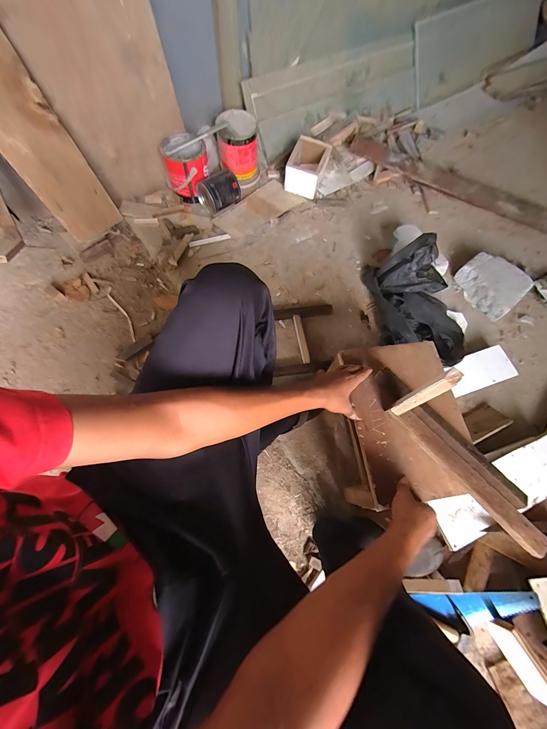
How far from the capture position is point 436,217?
1.074 meters

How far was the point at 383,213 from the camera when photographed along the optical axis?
1076mm

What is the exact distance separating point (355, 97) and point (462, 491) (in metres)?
1.446

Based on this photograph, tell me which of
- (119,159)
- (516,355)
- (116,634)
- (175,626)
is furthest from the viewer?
(119,159)

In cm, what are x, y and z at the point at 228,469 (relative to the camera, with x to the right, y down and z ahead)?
(-7.0, 16.2, 42.8)

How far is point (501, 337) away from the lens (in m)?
0.894

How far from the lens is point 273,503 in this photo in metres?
0.727

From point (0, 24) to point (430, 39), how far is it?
1.608 meters

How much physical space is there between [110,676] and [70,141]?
1.141 meters

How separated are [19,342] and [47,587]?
3.064 ft

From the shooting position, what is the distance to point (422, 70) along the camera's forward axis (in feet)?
4.186

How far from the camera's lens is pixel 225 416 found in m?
0.355

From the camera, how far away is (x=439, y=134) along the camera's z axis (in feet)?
4.006

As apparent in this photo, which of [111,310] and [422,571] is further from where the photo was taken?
[111,310]

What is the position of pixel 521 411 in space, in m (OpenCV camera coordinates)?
(0.715, 0.137, 0.801)

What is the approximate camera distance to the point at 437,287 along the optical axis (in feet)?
2.721

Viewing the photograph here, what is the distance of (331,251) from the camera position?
1.001 metres

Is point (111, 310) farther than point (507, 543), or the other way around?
point (111, 310)

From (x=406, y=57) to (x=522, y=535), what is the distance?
71.89 inches

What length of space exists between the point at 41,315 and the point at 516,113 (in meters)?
2.211

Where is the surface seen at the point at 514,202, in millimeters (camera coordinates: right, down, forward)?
(959, -643, 1103)

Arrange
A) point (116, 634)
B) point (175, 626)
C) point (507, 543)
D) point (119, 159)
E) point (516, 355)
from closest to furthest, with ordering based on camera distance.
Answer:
point (116, 634) < point (175, 626) < point (507, 543) < point (516, 355) < point (119, 159)

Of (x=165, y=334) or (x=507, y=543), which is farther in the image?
(x=507, y=543)
